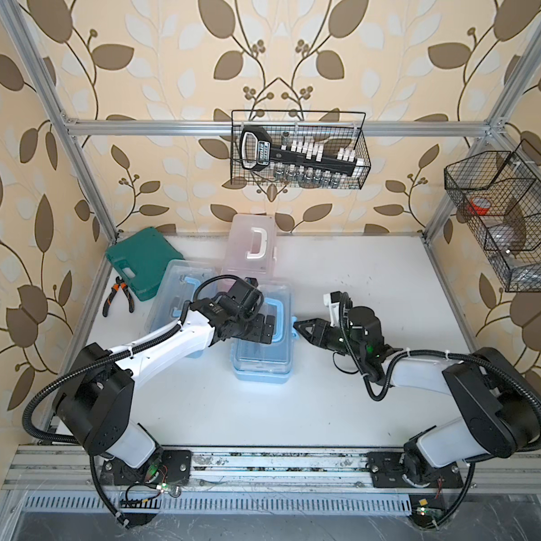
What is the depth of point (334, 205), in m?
1.165
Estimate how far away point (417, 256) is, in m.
1.163
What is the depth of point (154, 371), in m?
0.501
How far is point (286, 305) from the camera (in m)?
0.890
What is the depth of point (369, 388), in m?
0.671
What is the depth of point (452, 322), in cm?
100.0
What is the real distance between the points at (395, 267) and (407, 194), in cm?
25.2
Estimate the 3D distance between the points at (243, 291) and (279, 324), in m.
0.232
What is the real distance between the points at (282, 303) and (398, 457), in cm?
44.4
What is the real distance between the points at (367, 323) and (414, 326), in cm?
38.4
